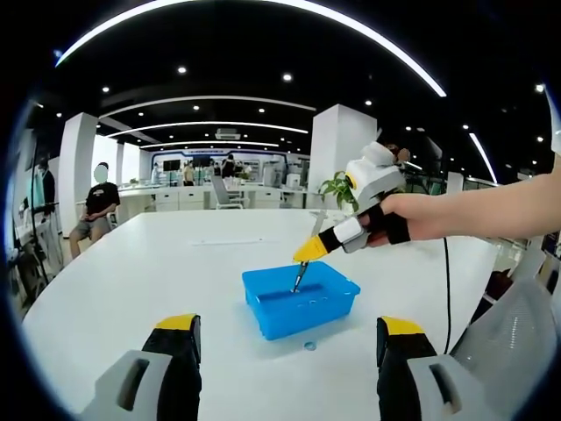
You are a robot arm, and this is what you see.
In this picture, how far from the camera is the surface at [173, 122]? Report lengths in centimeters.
359.5 cm
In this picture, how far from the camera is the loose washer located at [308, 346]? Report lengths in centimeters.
22.1 cm
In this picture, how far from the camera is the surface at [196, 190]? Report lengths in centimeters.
235.4 cm
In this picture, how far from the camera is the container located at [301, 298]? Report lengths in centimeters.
32.8 cm
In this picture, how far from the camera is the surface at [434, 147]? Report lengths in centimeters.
134.3 cm
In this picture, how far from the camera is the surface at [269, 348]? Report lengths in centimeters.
21.3 cm
